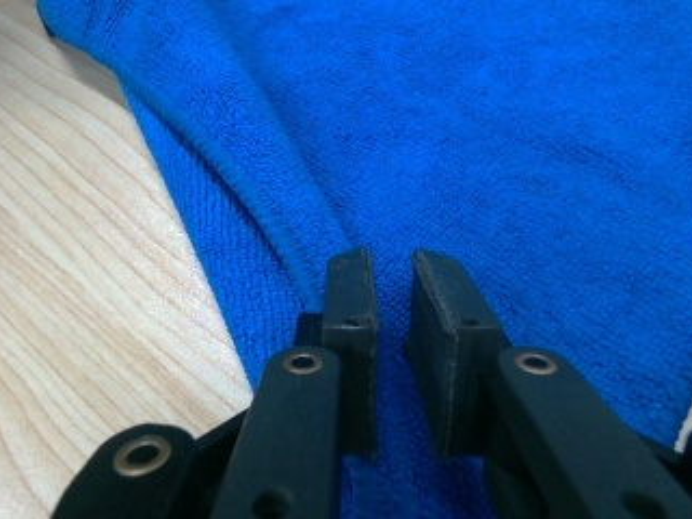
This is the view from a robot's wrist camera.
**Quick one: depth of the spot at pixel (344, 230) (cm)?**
~11.5 centimetres

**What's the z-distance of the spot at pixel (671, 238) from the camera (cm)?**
~9.8 centimetres

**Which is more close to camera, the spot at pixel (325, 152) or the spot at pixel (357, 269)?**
The spot at pixel (357, 269)

